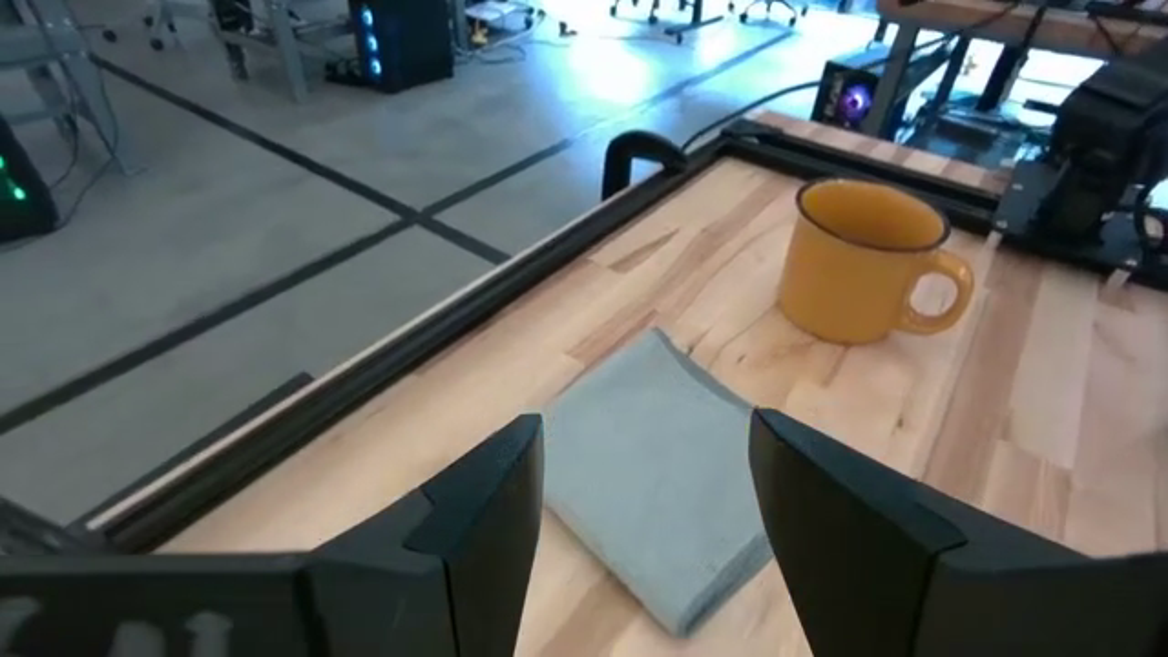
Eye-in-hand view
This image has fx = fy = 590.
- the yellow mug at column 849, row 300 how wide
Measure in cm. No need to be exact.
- about 13 centimetres
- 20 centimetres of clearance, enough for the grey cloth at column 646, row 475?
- yes
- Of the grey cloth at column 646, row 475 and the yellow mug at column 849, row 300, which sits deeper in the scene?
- the yellow mug
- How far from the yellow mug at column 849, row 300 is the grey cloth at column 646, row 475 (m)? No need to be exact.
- about 0.22 metres
